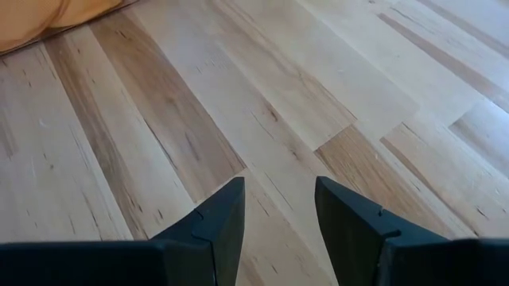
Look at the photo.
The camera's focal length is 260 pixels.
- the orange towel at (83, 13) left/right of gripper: Left.
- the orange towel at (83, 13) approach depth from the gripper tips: 17.7 centimetres.
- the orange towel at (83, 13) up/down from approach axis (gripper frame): 8.7 centimetres up.
